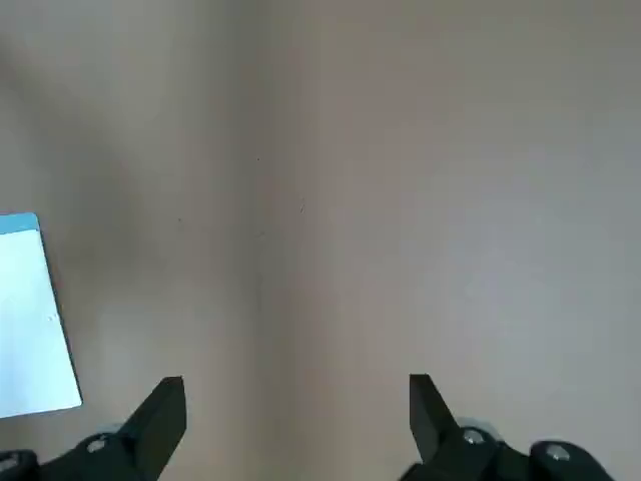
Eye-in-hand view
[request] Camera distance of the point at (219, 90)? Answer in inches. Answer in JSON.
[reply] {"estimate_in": 22.8}
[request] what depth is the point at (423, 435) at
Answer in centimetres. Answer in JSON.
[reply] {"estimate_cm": 12.2}
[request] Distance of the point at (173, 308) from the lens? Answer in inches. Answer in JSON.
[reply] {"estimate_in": 24.5}
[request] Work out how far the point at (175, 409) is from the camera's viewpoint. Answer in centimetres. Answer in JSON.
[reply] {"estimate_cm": 13.3}
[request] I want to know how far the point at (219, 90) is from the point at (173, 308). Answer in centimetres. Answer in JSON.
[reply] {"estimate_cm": 34.7}
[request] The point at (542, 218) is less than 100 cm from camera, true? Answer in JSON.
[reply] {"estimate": true}
